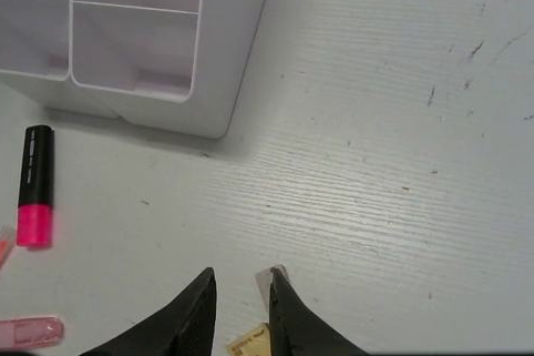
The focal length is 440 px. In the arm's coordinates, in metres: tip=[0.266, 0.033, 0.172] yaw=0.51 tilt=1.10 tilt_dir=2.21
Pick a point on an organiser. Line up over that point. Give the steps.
Organiser: pixel (139, 39)
Going straight down, the gripper lands at: (309, 298)
Offset right in the picture: about -0.109 m
Offset up in the picture: about 0.178 m
Picture right, in the arm's axes = (cos(yaw), sin(yaw)) = (cos(0.51), sin(0.51)) = (0.873, 0.488)
Picture up, in the arm's axes = (-sin(yaw), cos(yaw)) = (-0.488, 0.873)
Move = offset right * picture right + offset up * picture up = -0.109 * (0.873, 0.488) + 0.178 * (-0.488, 0.873) = (-0.182, 0.102) m
Target = tip + move = (0.266, 0.033) + (-0.182, 0.102) = (0.084, 0.135) m
Length of the move = sqrt((-0.182)^2 + 0.102^2) = 0.209 m
Lined up before the move (within 0.02 m)? 0.209 >= 0.02, so no
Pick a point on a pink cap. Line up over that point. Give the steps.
Pink cap: pixel (34, 222)
Going straight down, the gripper lands at: (309, 298)
Offset right in the picture: about -0.222 m
Offset up in the picture: about 0.061 m
Picture right, in the arm's axes = (cos(yaw), sin(yaw)) = (cos(0.51), sin(0.51)) = (0.873, 0.488)
Picture up, in the arm's axes = (-sin(yaw), cos(yaw)) = (-0.488, 0.873)
Move = offset right * picture right + offset up * picture up = -0.222 * (0.873, 0.488) + 0.061 * (-0.488, 0.873) = (-0.224, -0.055) m
Target = tip + move = (0.266, 0.033) + (-0.224, -0.055) = (0.042, -0.022) m
Length of the move = sqrt((-0.224)^2 + (-0.055)^2) = 0.231 m
Lined up before the move (within 0.02 m)? 0.231 >= 0.02, so no
